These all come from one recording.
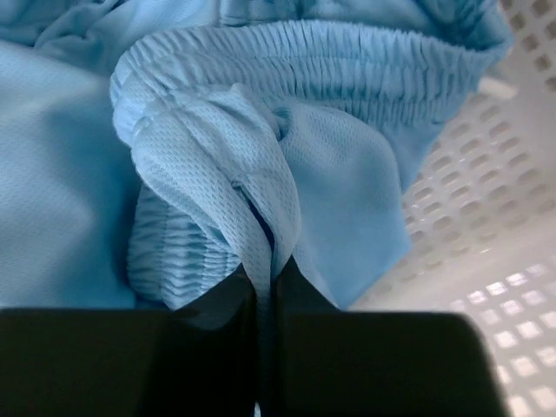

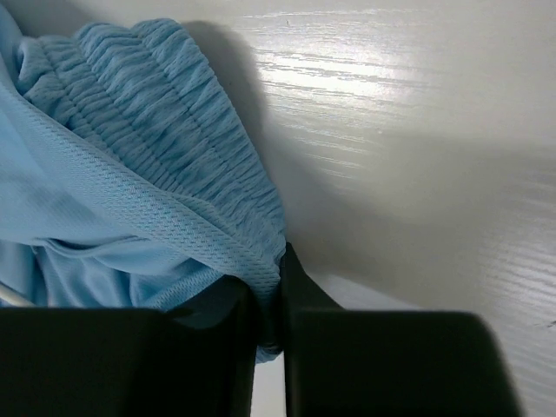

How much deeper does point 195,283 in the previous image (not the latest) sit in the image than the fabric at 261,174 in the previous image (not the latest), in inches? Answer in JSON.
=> {"value_in": 1.6}
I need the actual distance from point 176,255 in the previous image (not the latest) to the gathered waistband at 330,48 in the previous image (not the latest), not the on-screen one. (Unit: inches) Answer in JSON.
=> {"value_in": 4.7}
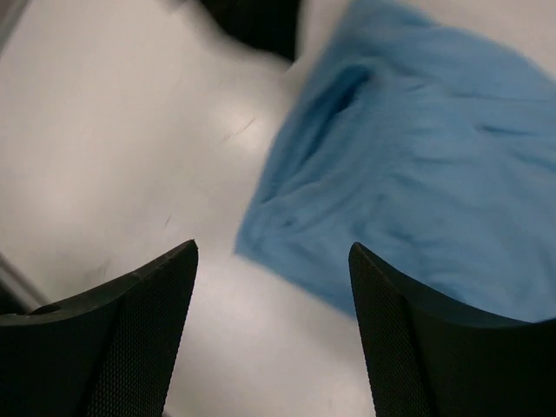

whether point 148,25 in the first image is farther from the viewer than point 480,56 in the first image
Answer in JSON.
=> {"value": true}
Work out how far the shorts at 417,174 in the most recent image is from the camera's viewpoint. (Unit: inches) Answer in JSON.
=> {"value_in": 11.7}
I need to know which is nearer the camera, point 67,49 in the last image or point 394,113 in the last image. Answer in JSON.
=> {"value": "point 394,113 in the last image"}
